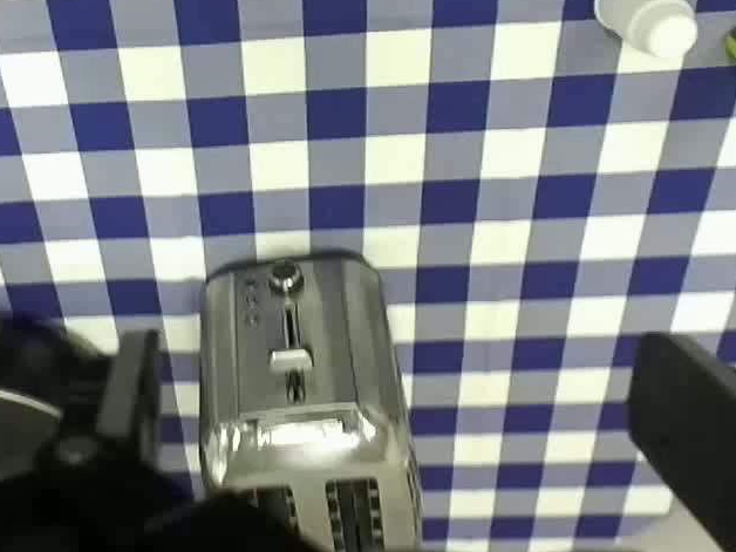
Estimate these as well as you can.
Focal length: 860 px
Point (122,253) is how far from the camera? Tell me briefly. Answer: 27.3 inches, roughly.
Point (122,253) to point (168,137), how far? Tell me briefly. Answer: Close to 4.7 inches.
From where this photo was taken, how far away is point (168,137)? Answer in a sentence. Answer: It's 24.8 inches away.
